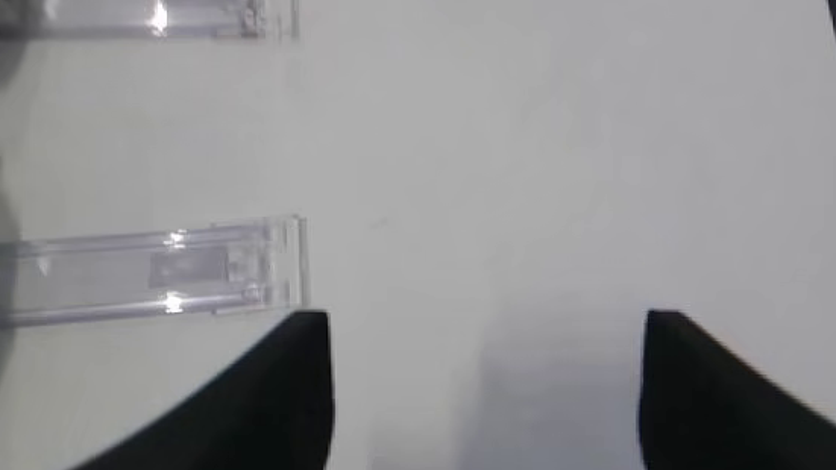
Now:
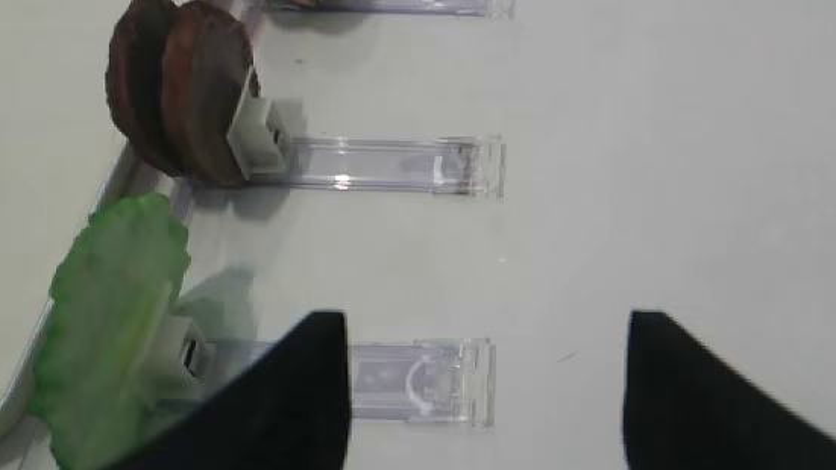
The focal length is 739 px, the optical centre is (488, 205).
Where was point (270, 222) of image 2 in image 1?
[9, 89]
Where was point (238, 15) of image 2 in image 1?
out of view
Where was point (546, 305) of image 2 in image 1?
[358, 168]
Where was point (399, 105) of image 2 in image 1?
out of view
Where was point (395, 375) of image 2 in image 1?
[194, 264]
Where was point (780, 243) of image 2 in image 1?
[602, 75]
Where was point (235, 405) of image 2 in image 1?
on the gripper
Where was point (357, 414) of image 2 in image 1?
[155, 312]
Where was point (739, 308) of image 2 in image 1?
[559, 153]
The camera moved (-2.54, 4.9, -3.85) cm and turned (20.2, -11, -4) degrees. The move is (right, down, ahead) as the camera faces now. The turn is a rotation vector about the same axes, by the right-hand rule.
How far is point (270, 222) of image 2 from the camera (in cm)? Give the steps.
In image 1: (9, 89)
Lens distortion: small
With the camera's turn undone = (9, 89) rotated by (-20.2, 11, 4) degrees = (190, 326)
Parallax in y = 326 - 222 = 104 px
Pixels from centre = 326 - 205 = 121 px
Depth = (focal length · move down - pixels from centre · move ahead) / parallax = (739 · 4.9 - 121 · (-3.85)) / 104 = (3621.1 - (-465.85)) / 104 = 4086.95 / 104 = 39.3 cm
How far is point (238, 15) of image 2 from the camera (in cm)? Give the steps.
In image 1: out of view, so can't triangulate
Depth ≈ 48.7 cm
